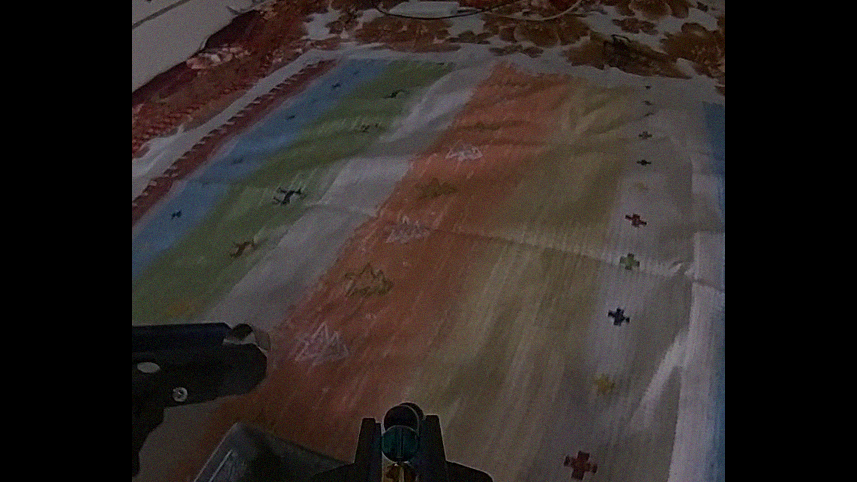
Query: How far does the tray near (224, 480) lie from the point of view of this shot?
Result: Roughly 19.6 centimeters
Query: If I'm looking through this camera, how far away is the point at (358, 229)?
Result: Roughly 42.7 centimeters
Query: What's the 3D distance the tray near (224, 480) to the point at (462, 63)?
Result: Roughly 68.0 centimeters
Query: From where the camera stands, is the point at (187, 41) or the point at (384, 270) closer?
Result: The point at (384, 270)
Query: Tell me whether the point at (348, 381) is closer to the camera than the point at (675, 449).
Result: No
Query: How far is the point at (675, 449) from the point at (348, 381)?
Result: Roughly 21.3 centimeters
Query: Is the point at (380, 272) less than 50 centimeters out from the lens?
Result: Yes
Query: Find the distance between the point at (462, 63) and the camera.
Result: Roughly 72.2 centimeters
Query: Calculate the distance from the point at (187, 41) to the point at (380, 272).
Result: Roughly 100.2 centimeters
